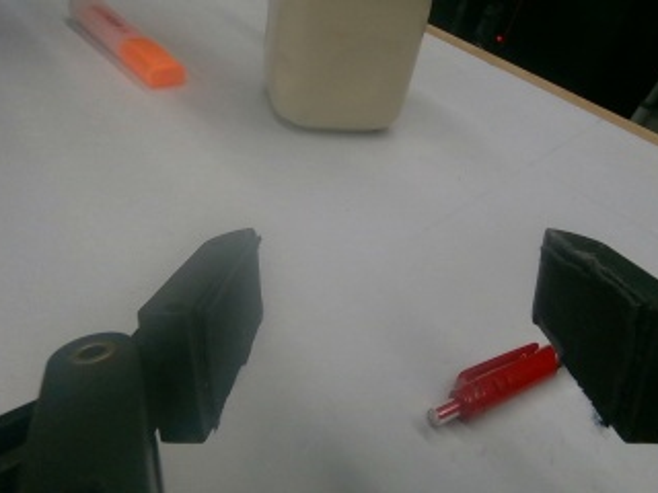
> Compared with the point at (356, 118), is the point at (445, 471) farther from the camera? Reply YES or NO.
NO
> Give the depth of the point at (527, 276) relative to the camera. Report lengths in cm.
20.7 centimeters
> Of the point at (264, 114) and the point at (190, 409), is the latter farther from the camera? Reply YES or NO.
NO
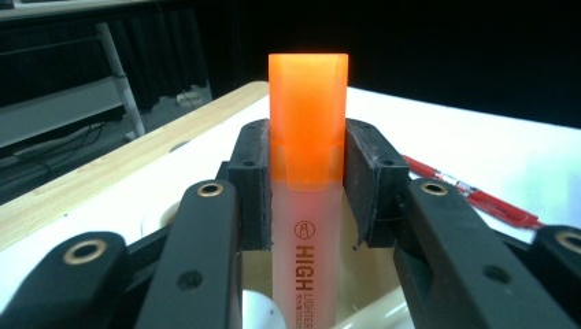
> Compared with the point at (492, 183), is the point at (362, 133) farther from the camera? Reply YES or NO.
NO
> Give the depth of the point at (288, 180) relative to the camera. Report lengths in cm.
8.8 centimeters
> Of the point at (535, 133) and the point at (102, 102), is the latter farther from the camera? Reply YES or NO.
YES
